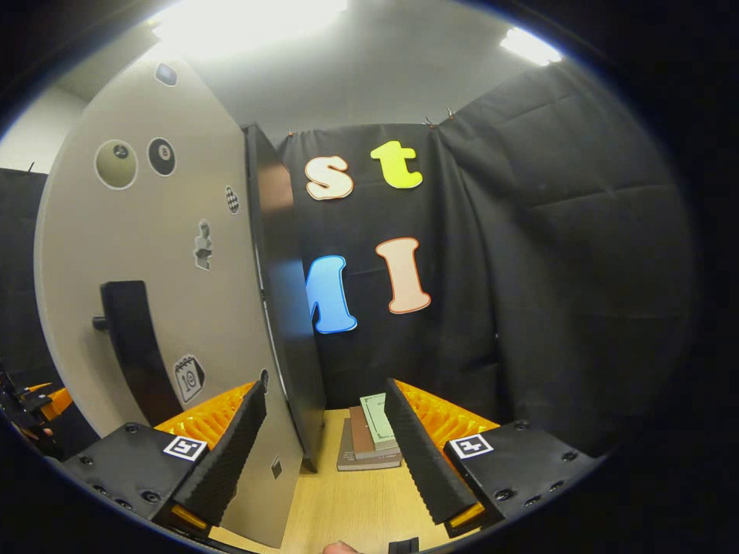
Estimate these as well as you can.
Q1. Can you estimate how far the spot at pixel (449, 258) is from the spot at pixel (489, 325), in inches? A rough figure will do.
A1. 12 in or so.

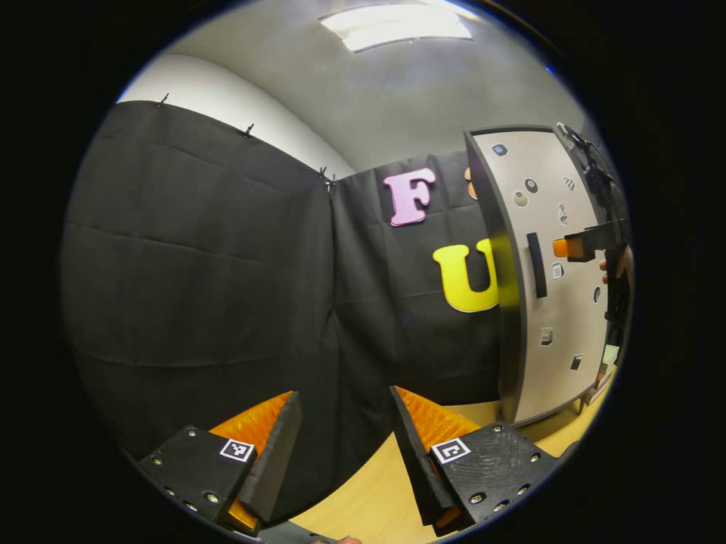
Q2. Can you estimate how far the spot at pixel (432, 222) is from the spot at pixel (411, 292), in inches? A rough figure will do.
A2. 15 in or so.

